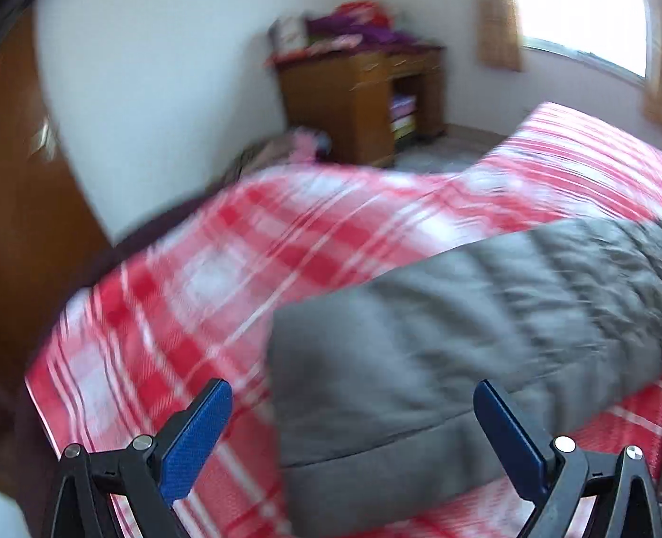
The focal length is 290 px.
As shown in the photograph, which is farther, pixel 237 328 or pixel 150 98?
pixel 150 98

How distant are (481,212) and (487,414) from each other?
0.25 m

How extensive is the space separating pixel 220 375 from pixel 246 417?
36mm

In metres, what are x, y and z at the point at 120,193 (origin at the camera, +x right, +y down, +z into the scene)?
(-1.004, -0.380, 1.095)

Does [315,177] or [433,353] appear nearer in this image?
[433,353]

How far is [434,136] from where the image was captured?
1.93 meters

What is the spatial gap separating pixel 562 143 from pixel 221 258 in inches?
26.41

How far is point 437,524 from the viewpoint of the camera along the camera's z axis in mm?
87

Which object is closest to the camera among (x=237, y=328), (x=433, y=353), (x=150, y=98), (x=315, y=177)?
(x=433, y=353)

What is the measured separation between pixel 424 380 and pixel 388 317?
44 mm

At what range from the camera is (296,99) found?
147.3 centimetres

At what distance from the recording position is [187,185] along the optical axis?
136.4cm

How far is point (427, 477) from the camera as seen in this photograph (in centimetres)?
9.4

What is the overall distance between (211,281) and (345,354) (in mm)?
148

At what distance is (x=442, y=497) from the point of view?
0.09 metres

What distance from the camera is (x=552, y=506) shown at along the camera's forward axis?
0.103 feet

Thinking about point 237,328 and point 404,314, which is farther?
point 237,328

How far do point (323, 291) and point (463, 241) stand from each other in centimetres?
13.3

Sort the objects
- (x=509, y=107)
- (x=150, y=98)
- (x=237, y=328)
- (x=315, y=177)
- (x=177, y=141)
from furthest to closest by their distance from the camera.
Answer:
1. (x=509, y=107)
2. (x=177, y=141)
3. (x=150, y=98)
4. (x=315, y=177)
5. (x=237, y=328)

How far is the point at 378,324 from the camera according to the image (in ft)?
0.51

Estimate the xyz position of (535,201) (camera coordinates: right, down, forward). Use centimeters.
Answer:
(24.2, -8.8, 28.3)

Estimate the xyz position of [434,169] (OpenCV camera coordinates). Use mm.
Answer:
(607, -606, 1599)

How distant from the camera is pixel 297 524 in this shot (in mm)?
92
